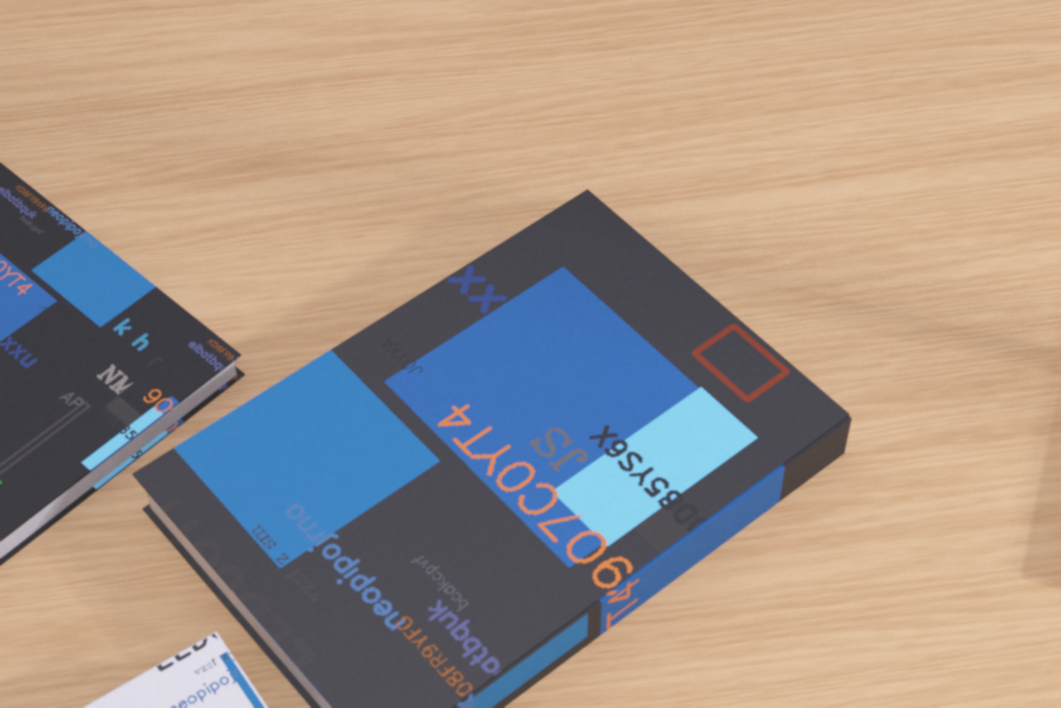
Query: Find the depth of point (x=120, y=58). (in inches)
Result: That's 27.0 in.
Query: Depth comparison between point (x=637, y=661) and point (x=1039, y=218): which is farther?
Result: Looks like point (x=1039, y=218).
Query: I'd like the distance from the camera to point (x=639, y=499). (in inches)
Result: Somewhere near 21.5 in.
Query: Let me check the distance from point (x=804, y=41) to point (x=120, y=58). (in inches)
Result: That's roughly 9.5 in.
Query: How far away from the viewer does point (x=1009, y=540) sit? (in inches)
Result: About 22.1 in from the camera.
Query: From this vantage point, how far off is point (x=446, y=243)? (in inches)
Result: It's 24.9 in away.
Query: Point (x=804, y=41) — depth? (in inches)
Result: 27.1 in or so.
